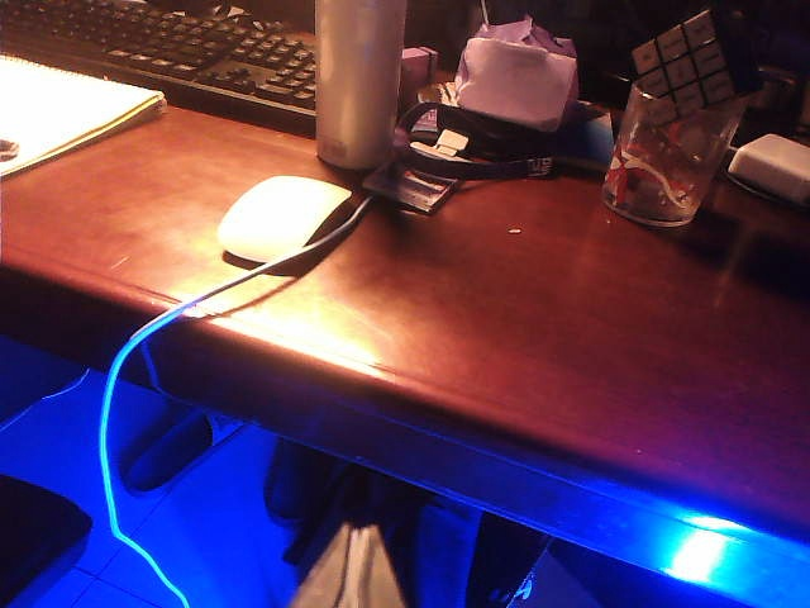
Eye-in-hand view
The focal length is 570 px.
Operator: Check whether the end effector's approach axis comes within 4cm of the white bottle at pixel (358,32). Answer yes or no.
Robot: no
Operator: Which way should I jog the tool to line it up with the white mouse, left or right?
Robot: left
Operator: The white mouse: how far in front of the fingers, along the direction the hand points?
Robot: about 28.6cm
Operator: How far forward, along the gripper's axis, is the white bottle from the tips of the jaws?
Robot: about 38.6cm
